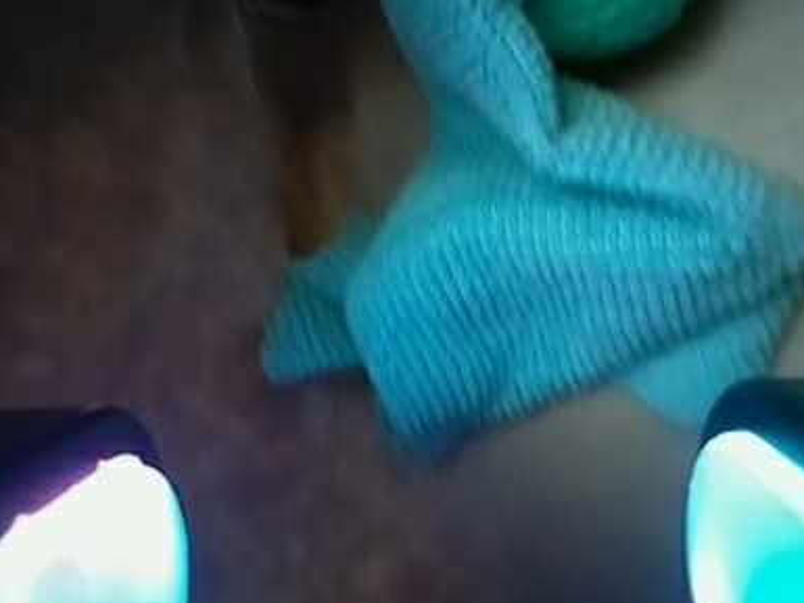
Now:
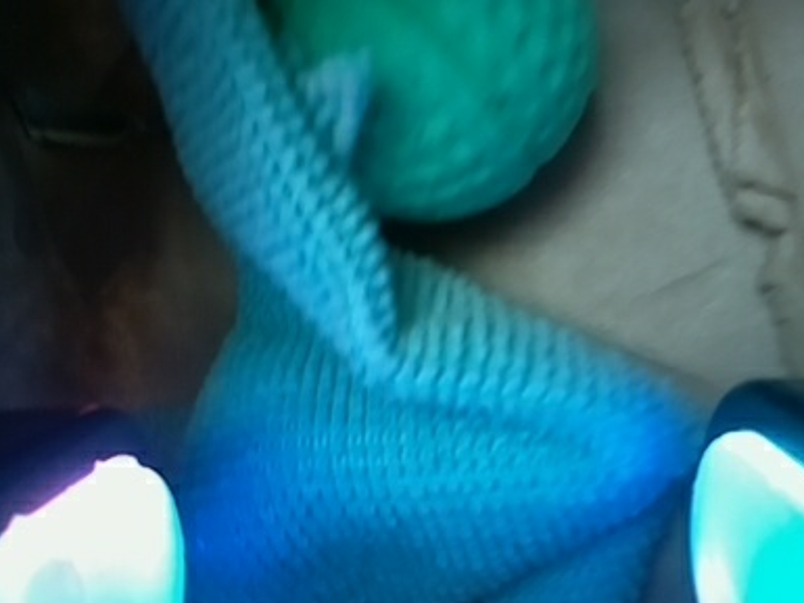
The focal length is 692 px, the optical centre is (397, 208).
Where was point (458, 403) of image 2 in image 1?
[623, 192]
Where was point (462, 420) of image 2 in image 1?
[626, 207]
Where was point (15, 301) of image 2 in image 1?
[254, 132]
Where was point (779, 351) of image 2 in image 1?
out of view
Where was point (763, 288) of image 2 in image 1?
out of view
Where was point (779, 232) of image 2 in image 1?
out of view
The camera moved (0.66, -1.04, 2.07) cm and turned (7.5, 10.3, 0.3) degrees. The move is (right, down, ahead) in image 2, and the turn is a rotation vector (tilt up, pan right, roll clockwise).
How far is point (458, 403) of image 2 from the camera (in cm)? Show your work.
Same point in image 1: (623, 192)
Lens distortion: small
Corrected for the turn = (623, 192) rotated by (-7.5, -10.3, -0.3) degrees = (492, 281)
Disparity in y = 281 - 403 = -122 px
Pixels from centre = 281 - 208 = 73 px
Depth = (focal length · move down - pixels from centre · move ahead) / disparity = (692 · (-1.04) - 73 · 2.07) / (-122) = (-719.68 - 151.11) / (-122) = -870.79 / (-122) = 7.1 cm
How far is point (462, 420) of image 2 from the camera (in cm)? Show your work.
Same point in image 1: (626, 207)
Lens distortion: small
Corrected for the turn = (626, 207) rotated by (-7.5, -10.3, -0.3) degrees = (496, 296)
Disparity in y = 296 - 420 = -124 px
Pixels from centre = 296 - 208 = 88 px
Depth = (focal length · move down - pixels from centre · move ahead) / disparity = (692 · (-1.04) - 88 · 2.07) / (-124) = (-719.68 - 182.16) / (-124) = -901.84 / (-124) = 7.3 cm
